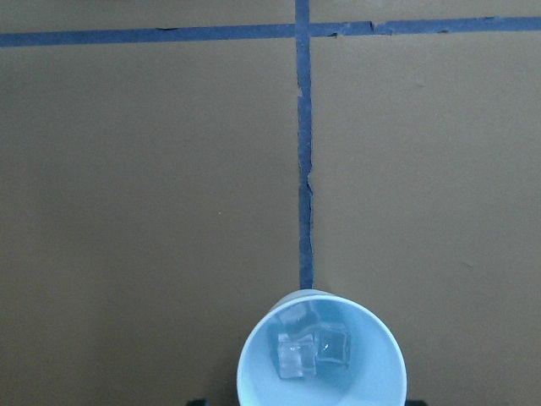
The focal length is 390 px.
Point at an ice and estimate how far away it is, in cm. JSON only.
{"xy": [296, 353], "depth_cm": 25.3}
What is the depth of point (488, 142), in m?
0.26
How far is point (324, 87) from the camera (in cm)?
26.9
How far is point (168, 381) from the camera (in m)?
0.26
